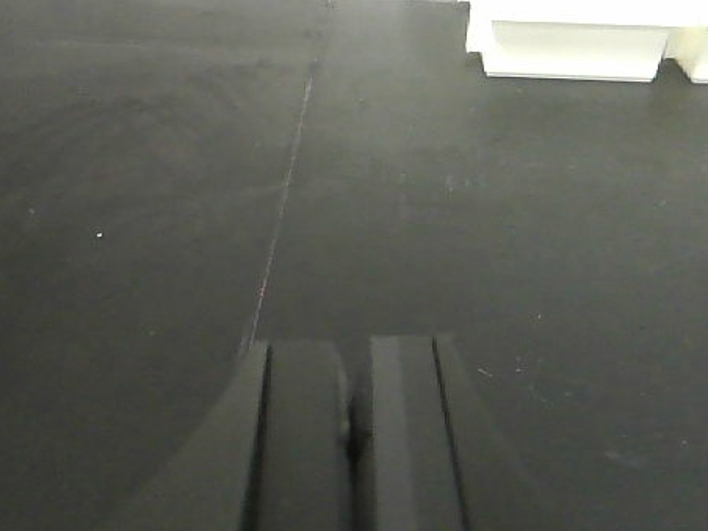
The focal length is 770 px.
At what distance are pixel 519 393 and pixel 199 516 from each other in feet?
0.88

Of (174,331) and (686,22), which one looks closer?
(174,331)

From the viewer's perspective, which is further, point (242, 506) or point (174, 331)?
point (174, 331)

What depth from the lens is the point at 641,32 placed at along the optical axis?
56.1cm

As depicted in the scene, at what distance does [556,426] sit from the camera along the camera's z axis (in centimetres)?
31.5

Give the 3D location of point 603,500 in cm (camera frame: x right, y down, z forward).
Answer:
(9.0, 8.4, 28.9)

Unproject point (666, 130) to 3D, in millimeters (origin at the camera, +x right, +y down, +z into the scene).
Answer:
(214, -92, 527)

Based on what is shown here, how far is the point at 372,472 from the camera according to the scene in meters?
0.09

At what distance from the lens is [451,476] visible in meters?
0.08

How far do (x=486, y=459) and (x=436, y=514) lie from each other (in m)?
0.01

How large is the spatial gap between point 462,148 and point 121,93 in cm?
25.3

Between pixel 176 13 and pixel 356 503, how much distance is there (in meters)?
0.69

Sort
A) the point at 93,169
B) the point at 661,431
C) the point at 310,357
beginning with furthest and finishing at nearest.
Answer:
the point at 93,169
the point at 661,431
the point at 310,357

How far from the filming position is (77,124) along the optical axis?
51.3cm

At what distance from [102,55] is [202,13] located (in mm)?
124

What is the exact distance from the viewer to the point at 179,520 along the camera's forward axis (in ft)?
0.24

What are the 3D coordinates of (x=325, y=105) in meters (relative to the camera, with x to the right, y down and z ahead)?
(-0.021, -0.115, 0.549)

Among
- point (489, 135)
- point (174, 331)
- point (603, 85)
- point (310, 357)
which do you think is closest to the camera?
point (310, 357)

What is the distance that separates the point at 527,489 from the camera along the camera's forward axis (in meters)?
0.08

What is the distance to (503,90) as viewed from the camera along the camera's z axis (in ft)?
1.89

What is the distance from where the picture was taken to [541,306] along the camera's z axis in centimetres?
37.5

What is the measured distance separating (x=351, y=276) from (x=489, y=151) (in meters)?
0.16

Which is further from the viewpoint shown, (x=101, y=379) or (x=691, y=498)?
(x=101, y=379)
